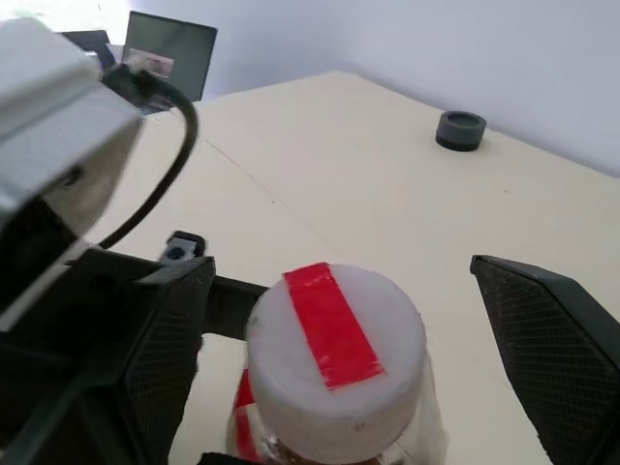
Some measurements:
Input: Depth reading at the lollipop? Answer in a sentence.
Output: The camera can't see the lollipop from here.
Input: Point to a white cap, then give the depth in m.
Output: 380,325, 0.076 metres
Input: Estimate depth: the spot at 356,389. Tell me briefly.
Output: Roughly 0.066 metres.
